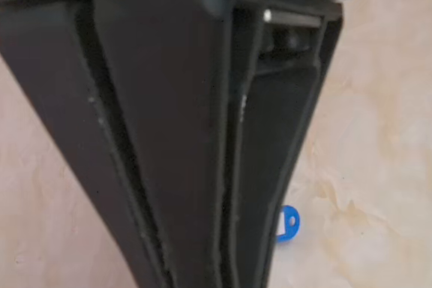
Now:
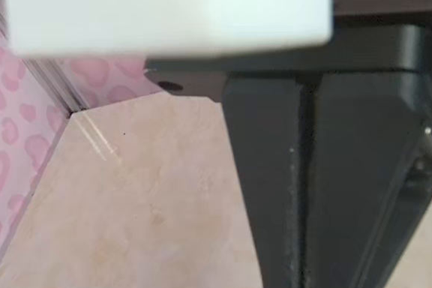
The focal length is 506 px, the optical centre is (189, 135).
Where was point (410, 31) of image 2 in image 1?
moved
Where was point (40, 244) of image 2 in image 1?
out of view
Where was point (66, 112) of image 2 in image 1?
out of view
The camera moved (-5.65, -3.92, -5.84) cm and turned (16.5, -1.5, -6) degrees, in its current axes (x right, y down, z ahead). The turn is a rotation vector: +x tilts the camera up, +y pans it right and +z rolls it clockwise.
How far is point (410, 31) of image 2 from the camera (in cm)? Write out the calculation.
Match in image 1: it moved, so can't triangulate
Depth ≈ 10.1 cm
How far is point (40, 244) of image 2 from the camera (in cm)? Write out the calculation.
Match in image 1: out of view, so can't triangulate
Depth ≈ 68.5 cm
